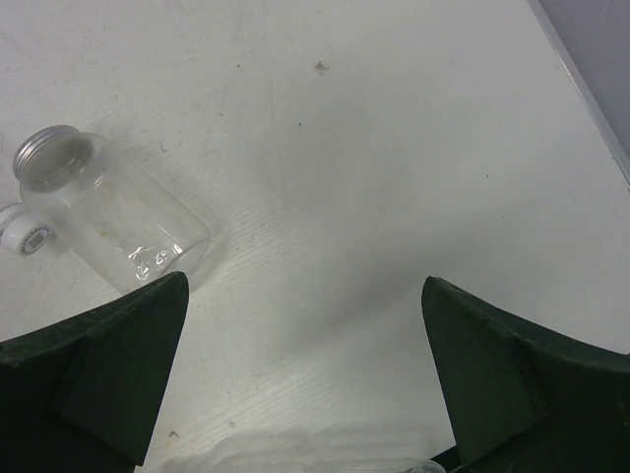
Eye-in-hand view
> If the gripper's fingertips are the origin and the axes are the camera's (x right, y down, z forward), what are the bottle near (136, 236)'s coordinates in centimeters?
(-13.4, -1.8, 15.0)
